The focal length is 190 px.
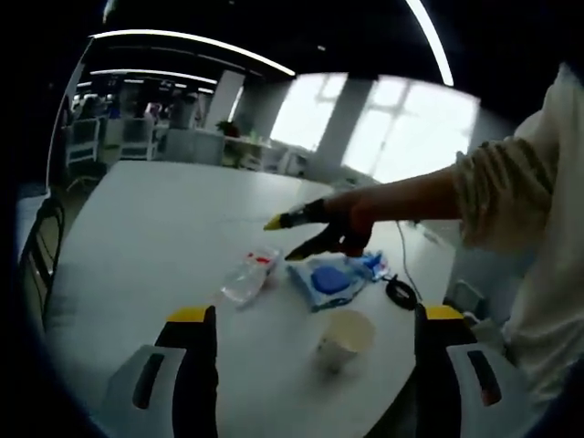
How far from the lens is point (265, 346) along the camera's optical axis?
23.6cm

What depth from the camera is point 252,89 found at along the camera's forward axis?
5019mm

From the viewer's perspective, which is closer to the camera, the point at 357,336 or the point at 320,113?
the point at 357,336

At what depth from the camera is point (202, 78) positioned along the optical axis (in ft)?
12.090

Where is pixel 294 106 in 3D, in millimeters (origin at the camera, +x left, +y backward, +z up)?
(361, -3729, 2644)

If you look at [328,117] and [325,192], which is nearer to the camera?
[325,192]

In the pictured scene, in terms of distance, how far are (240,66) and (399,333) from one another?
228.10 inches

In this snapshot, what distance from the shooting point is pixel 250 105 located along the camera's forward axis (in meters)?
5.017

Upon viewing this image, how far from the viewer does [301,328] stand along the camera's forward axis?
0.289 m

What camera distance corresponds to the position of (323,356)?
0.223 m

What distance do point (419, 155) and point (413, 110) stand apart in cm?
70.3

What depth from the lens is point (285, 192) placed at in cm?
96.3

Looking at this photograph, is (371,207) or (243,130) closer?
(371,207)

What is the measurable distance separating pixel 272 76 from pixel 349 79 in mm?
2567

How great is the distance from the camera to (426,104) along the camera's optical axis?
77.42 inches

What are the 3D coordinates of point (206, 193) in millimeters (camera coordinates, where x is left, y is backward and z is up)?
(369, -612, 111)

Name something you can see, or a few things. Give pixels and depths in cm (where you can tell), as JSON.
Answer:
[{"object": "black cable coil", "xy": [399, 292]}, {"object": "pale sleeve", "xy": [511, 192]}, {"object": "pouch", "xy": [333, 281], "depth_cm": 42.5}, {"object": "pale paper cup", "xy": [345, 336], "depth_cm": 20.8}, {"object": "bottle", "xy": [249, 278], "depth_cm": 29.2}]

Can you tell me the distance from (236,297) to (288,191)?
781 mm
